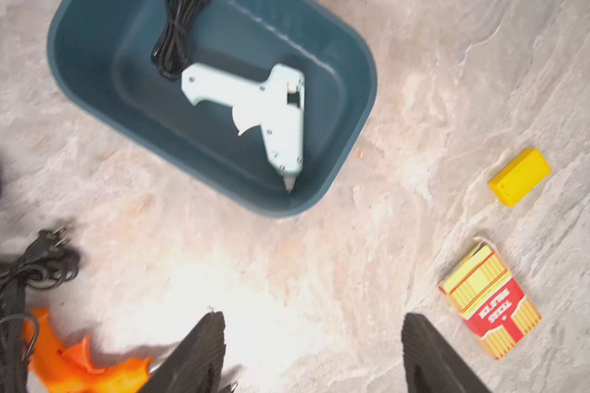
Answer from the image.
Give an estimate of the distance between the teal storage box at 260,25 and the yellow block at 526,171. Estimated: 32.3 cm.
